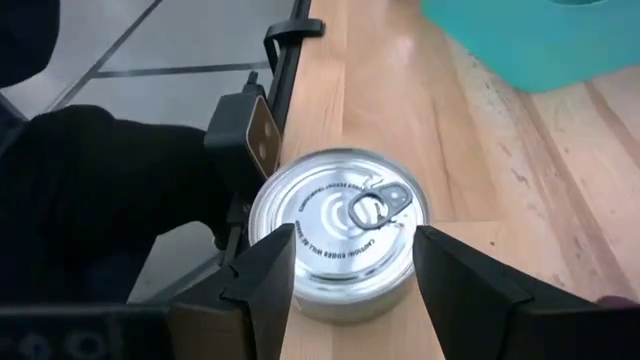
Query: How far do the arm's fingertips sit from the can?
A) 3.5 cm
B) 5.1 cm
Result: B)
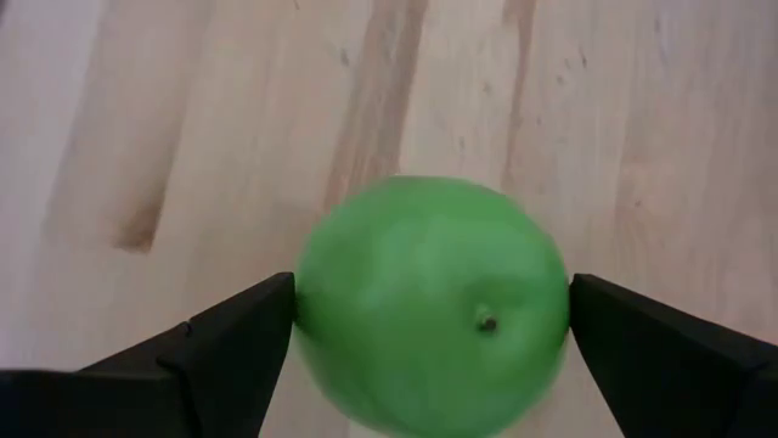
Query: How far do the arm's fingertips sit from the round green apple?
A) 10.1 cm
B) 4.8 cm
C) 1.1 cm
D) 2.3 cm
Result: D)
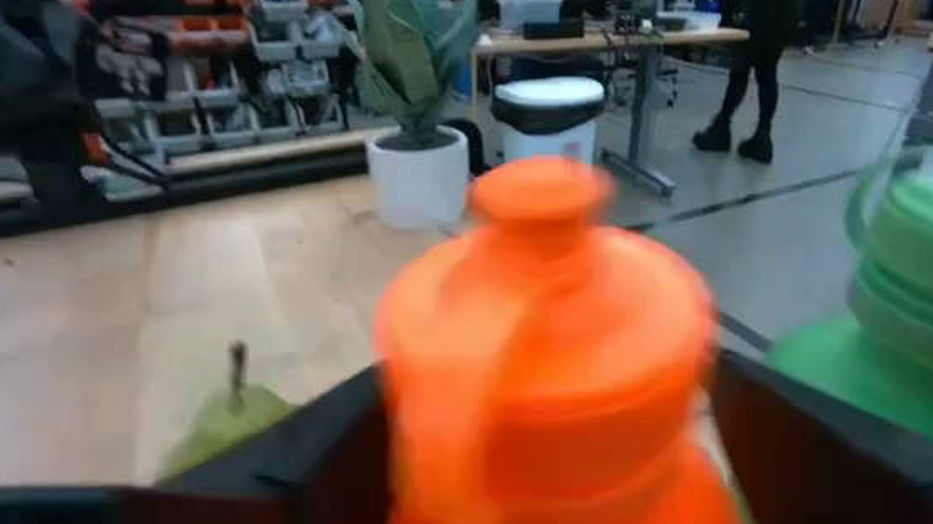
Query: How far do the arm's fingertips sit from the orange bottle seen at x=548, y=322 in cm?
Result: 2.2 cm
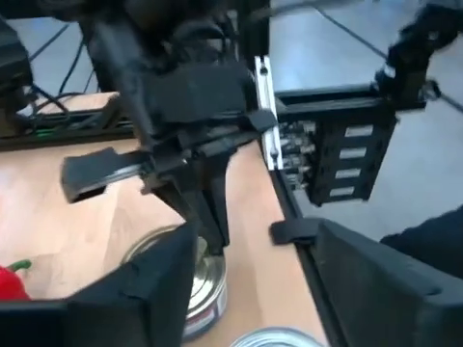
Query: How far do the arm's fingertips sit from the can seen at x=209, y=293?
A) 15.1 cm
B) 7.1 cm
C) 3.3 cm
Result: A)
